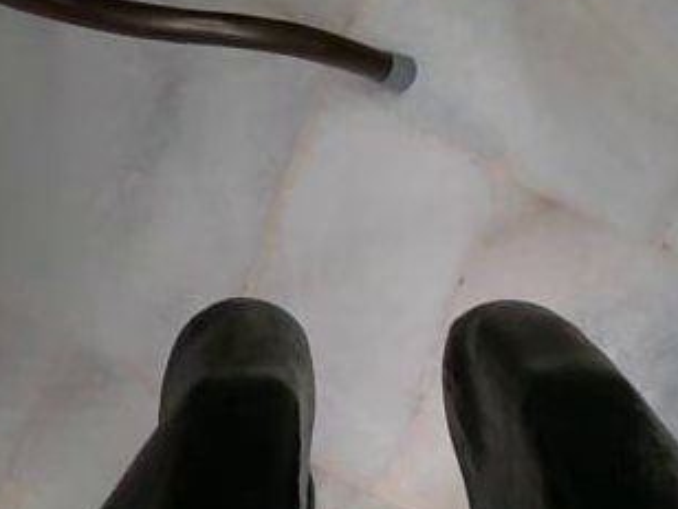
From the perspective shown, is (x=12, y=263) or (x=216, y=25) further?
(x=12, y=263)

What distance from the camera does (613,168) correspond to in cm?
67.1

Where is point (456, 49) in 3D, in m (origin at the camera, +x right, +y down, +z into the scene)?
(0.086, -0.151, 0.678)

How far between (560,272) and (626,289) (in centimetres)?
5.0

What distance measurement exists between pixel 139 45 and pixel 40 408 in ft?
0.92

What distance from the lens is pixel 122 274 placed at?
0.65 m

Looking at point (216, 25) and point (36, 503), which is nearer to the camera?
point (216, 25)

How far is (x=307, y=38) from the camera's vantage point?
598 mm

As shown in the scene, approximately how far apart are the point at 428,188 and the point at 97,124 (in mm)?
250

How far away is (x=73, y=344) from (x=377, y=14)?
13.15 inches

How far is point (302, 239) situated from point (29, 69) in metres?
0.24

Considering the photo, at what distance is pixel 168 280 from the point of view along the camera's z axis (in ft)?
2.13

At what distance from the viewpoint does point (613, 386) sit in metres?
0.09

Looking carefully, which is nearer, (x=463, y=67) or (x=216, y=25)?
(x=216, y=25)

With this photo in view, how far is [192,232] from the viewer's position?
0.66 meters

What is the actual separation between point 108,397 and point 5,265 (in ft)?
0.41

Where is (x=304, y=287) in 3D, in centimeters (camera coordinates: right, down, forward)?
(-2.6, 2.5, 65.3)

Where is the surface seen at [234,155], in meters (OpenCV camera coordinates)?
(-0.079, -0.073, 0.662)

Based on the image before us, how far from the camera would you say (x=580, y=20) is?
68.4 cm

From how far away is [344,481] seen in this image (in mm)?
639

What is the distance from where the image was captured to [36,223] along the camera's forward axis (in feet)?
2.14
